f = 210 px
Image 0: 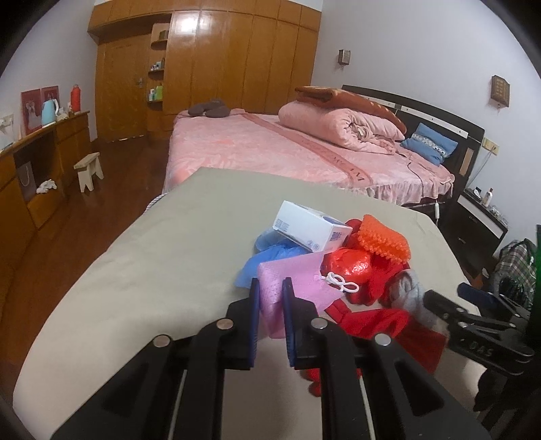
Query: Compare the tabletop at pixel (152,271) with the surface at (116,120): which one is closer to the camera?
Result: tabletop at pixel (152,271)
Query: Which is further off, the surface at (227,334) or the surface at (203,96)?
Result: surface at (203,96)
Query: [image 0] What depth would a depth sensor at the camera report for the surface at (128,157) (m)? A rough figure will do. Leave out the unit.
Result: 2.0
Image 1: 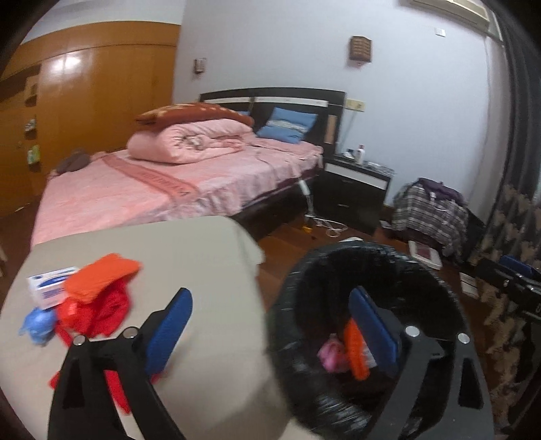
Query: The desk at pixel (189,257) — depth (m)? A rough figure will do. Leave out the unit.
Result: 0.3
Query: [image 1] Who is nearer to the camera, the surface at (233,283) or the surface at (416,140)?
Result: surface at (233,283)
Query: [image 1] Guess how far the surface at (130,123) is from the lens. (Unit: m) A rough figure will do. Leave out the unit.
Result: 2.3
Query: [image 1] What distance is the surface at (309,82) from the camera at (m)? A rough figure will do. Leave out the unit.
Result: 1.5
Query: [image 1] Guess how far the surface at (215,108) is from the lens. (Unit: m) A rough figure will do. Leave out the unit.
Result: 1.1
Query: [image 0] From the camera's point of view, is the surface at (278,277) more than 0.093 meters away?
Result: Yes.
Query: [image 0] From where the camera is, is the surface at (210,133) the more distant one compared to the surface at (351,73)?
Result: No.
